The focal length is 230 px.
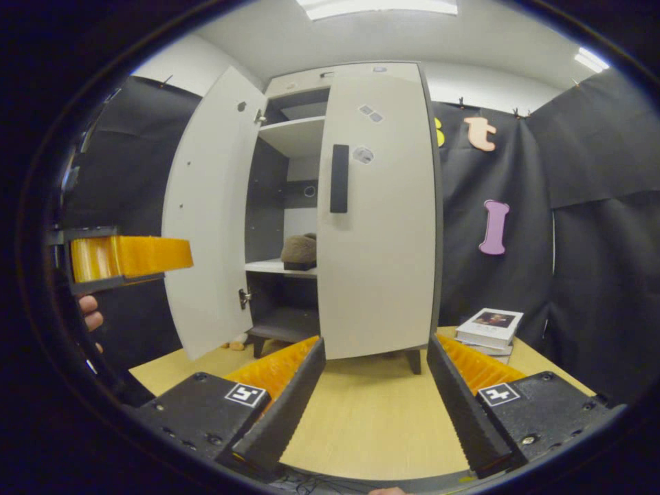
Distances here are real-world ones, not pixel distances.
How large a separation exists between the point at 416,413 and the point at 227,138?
0.84 m

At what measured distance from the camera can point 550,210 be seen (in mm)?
698

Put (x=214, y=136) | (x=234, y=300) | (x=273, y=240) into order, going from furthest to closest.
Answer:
1. (x=273, y=240)
2. (x=234, y=300)
3. (x=214, y=136)

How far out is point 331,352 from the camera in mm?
460

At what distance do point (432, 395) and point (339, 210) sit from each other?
1.669ft

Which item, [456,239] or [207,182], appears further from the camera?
[456,239]

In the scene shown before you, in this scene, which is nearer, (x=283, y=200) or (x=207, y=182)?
(x=207, y=182)

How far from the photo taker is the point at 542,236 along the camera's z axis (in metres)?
0.72

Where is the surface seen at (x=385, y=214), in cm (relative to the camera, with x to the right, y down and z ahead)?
(11.4, -8.0, 44.6)

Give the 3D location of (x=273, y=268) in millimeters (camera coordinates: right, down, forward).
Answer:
(-145, 59, 544)

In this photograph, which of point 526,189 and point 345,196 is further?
point 526,189

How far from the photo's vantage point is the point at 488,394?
5.3cm

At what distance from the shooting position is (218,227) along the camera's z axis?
0.48 metres

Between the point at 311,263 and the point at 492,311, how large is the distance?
677mm

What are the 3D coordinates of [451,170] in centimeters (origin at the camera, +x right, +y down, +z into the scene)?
(58.2, -44.3, 91.3)

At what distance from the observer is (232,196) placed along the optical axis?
0.52 m

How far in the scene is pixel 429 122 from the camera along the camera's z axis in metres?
0.43

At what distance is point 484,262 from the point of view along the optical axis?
2.798ft

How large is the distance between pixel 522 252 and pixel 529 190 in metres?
0.40

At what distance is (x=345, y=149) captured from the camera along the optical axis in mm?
436

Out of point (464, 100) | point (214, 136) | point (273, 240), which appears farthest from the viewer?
point (464, 100)

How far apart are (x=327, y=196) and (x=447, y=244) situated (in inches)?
28.62

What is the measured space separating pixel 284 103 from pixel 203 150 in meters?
0.43
